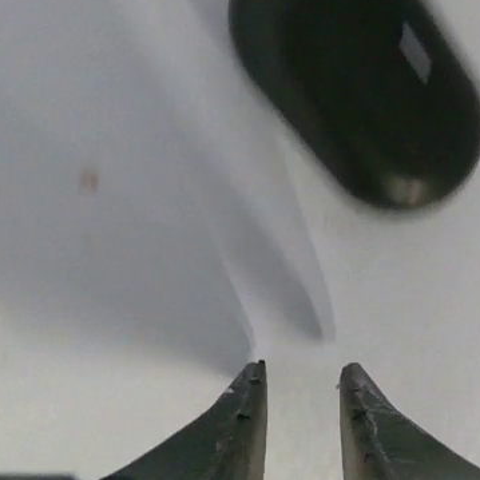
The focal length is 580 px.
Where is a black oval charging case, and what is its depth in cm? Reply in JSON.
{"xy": [349, 60], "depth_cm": 11.0}
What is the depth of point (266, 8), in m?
0.103
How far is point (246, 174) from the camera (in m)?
0.133
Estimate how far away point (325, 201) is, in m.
0.142
